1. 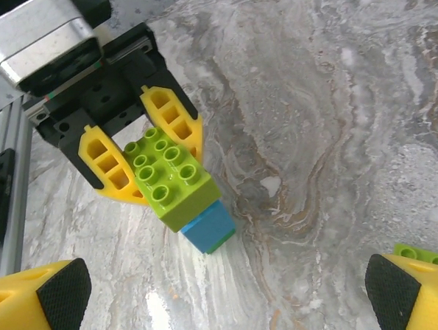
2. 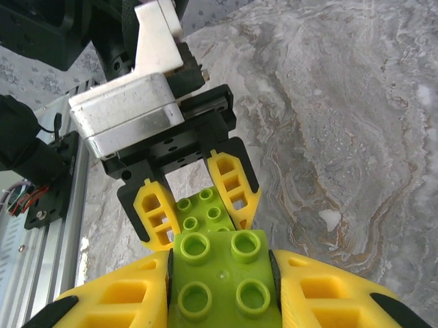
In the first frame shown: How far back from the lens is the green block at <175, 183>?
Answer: 0.141 m.
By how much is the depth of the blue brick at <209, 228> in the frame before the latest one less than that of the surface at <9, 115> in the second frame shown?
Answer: 0.168 m.
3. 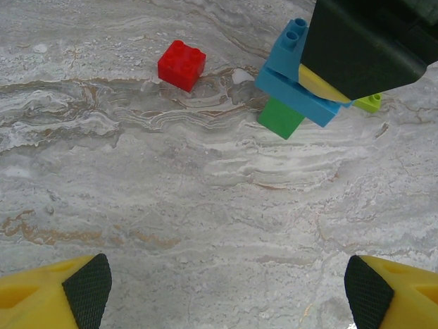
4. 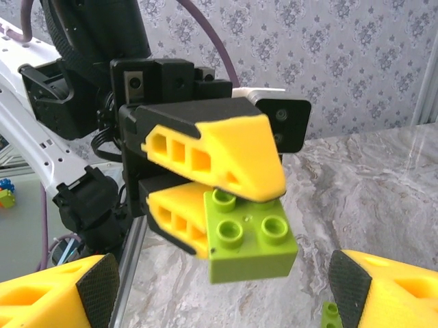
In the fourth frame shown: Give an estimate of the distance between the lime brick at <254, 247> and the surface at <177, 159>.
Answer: 0.051 m.
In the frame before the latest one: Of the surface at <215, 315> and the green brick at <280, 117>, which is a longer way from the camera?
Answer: The green brick at <280, 117>.
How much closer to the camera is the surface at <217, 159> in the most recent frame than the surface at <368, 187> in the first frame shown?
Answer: 0.125 m.
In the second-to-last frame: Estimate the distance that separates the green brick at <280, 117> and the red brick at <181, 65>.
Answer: 0.094 m.
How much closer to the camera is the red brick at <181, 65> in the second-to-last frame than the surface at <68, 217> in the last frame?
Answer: 0.165 m.
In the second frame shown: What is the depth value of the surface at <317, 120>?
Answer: 0.324 m.
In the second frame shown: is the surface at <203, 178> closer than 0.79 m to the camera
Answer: Yes.
